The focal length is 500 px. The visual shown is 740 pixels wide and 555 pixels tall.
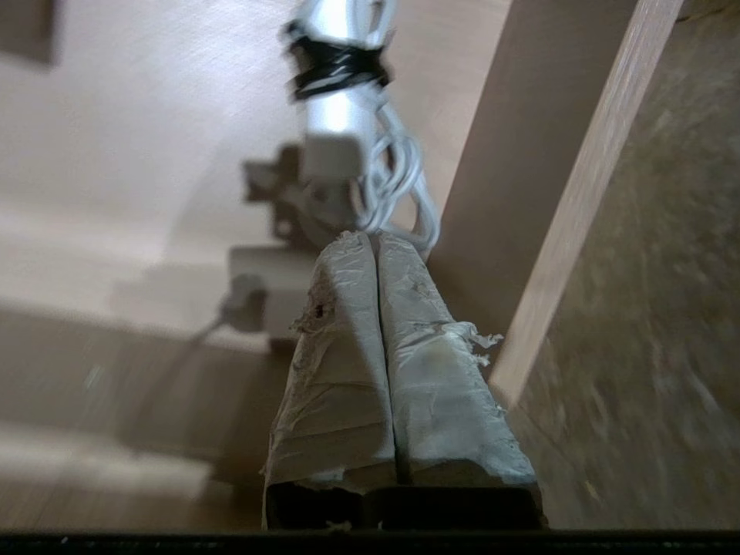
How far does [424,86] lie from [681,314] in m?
0.197

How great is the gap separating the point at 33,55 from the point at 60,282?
0.434ft

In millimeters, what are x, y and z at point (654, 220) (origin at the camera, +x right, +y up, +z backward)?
(175, 35, -320)

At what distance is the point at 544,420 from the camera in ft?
1.239

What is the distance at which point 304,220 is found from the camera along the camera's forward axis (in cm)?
31.4

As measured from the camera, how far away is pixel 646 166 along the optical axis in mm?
337

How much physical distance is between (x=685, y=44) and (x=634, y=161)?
0.245ft

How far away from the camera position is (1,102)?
26.2cm

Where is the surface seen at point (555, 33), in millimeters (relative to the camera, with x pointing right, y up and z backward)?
(88, 117, -245)

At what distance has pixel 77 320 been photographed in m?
0.303

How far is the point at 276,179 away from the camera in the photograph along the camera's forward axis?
0.307m

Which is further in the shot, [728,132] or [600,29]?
[728,132]

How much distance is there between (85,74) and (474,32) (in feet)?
0.753

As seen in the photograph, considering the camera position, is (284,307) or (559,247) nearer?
(559,247)

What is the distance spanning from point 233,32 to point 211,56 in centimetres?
1.8

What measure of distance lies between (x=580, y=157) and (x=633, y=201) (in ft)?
0.509

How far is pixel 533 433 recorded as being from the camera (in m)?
0.386

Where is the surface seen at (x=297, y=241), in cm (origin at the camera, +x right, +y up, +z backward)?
(-4.8, 2.3, -32.0)

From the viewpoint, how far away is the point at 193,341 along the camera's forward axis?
0.326 m

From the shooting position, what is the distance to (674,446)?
0.273m

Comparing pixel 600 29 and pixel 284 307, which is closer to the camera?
pixel 600 29
